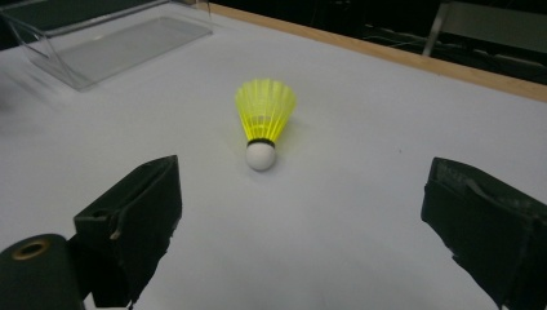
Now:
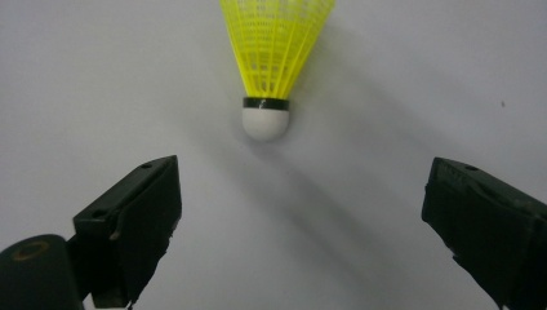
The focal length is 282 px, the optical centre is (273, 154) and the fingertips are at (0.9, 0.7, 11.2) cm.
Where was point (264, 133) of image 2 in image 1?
[261, 162]
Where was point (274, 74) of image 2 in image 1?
[266, 126]
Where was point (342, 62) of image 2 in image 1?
[304, 136]
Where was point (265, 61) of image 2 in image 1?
[261, 120]
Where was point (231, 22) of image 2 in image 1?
[242, 104]
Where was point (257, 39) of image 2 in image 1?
[257, 109]
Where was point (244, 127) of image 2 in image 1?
[247, 160]
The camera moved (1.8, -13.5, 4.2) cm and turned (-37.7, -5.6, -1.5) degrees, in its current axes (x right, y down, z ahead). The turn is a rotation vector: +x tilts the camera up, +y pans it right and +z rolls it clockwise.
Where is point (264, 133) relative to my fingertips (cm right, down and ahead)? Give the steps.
Same point in image 1: (261, 162)
Lens distortion: small
With the camera's turn undone = (261, 162) rotated by (37.7, 5.6, 1.5) degrees = (293, -52)
Parallax in y = -52 − 133 = -185 px
Pixels from centre = -52 − 154 = -206 px
Depth = (focal length × move down − pixels from centre × move ahead) ÷ parallax = (282 × (-13.5) − (-206) × 4.2) ÷ (-185) = (-3807 − (-865.2)) ÷ (-185) = -2941.8 ÷ (-185) = 15.9 cm
Right of the camera = (x − centre x) × depth ÷ focal length = (264 − 273) × 15.9 ÷ 282 = -0.5 cm
Down from the camera = (y − centre y) × depth ÷ focal length = (133 − 154) × 15.9 ÷ 282 = -1.2 cm
Offset = (right, down, depth) − fingertips = (-0.5, -1.2, 15.9) − (0.9, 0.7, 11.2) = (-1.4, -1.9, 4.7) cm
Between the fingers? no
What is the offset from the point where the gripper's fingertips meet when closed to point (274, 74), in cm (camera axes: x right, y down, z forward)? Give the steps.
Same point in image 1: (266, 126)
Lens distortion: small
With the camera's turn undone = (266, 126) rotated by (37.7, 5.6, 1.5) degrees = (302, -113)
Parallax in y = -113 − 74 = -187 px
Pixels from centre = -113 − 154 = -267 px
Depth = (focal length × move down − pixels from centre × move ahead) ÷ parallax = (282 × (-13.5) − (-267) × 4.2) ÷ (-187) = (-3807 − (-1121.4)) ÷ (-187) = -2685.6 ÷ (-187) = 14.4 cm
Right of the camera = (x − centre x) × depth ÷ focal length = (274 − 273) × 14.4 ÷ 282 = 0.1 cm
Down from the camera = (y − centre y) × depth ÷ focal length = (74 − 154) × 14.4 ÷ 282 = -4.1 cm
Offset = (right, down, depth) − fingertips = (0.1, -4.1, 14.4) − (0.9, 0.7, 11.2) = (-0.8, -4.8, 3.2) cm
Between the fingers? no
